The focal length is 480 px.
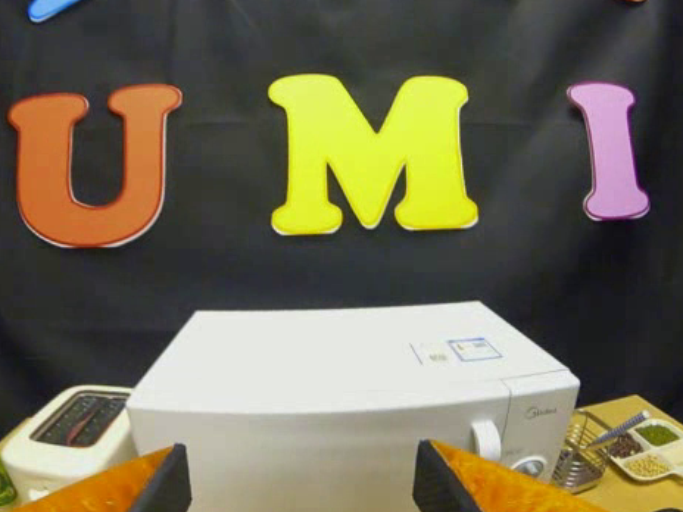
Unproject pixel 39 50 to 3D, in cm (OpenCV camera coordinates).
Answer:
(-51.2, -39.7, 60.8)

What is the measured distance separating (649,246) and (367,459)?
766mm

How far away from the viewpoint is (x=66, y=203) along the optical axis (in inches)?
25.65

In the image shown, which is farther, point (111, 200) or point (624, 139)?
point (624, 139)

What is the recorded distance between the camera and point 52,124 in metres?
0.630

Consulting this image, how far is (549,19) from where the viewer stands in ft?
2.438

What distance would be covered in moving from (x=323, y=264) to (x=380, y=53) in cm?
41.5

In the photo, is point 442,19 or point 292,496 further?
point 442,19

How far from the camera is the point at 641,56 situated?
0.741 metres

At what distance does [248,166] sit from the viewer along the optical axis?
2.338 ft

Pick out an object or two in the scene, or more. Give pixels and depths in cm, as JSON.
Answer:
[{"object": "white microwave oven", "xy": [320, 428], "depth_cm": 34.0}, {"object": "divided food tray", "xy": [655, 448], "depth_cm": 51.9}, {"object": "white toaster", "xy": [69, 436], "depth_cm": 38.6}]

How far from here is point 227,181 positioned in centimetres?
70.8

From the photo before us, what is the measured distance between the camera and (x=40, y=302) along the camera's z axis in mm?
655

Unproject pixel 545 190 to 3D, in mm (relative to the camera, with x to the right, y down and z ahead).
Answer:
(361, -129, 769)

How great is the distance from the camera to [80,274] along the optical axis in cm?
66.8

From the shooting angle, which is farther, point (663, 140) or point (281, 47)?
point (663, 140)

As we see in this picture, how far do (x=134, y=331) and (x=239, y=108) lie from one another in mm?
440

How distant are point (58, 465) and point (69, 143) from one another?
554 millimetres
